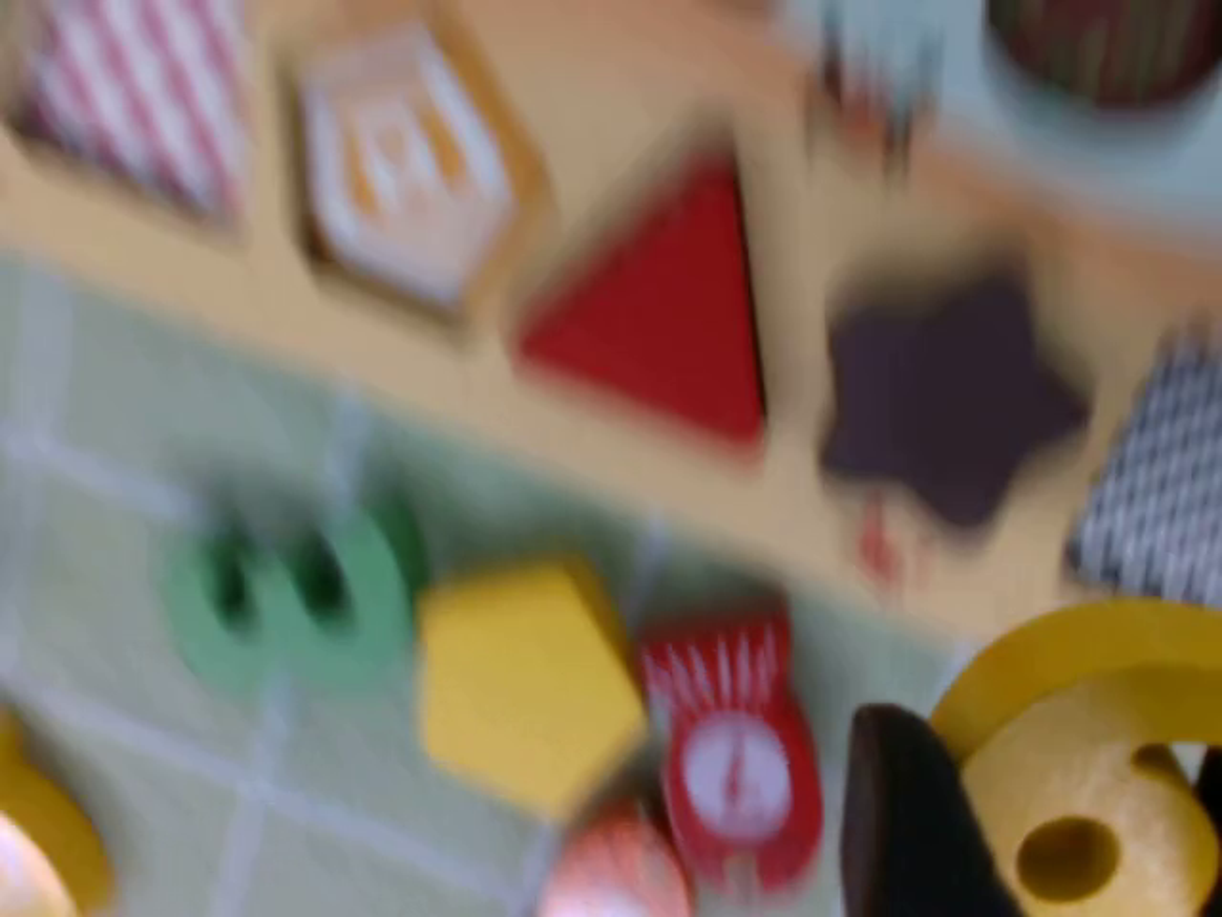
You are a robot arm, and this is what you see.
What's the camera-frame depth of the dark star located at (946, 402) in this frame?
The dark star located at (946, 402) sits about 6.3 inches away.

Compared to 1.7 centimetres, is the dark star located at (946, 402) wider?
yes

